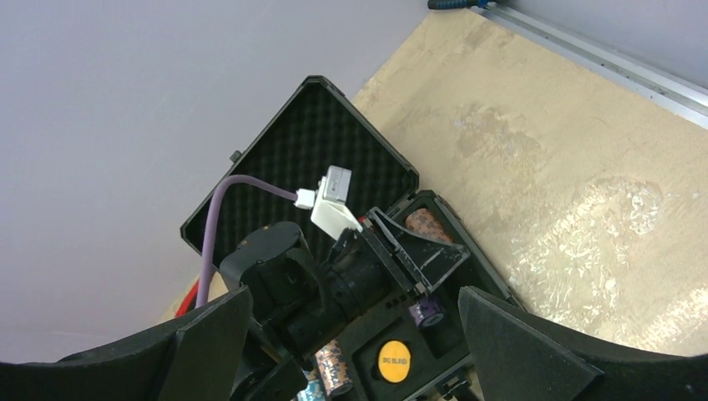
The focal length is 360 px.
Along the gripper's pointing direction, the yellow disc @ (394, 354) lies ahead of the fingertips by 5 inches.
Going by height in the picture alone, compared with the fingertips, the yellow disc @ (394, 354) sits lower.
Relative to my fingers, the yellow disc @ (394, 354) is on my right.
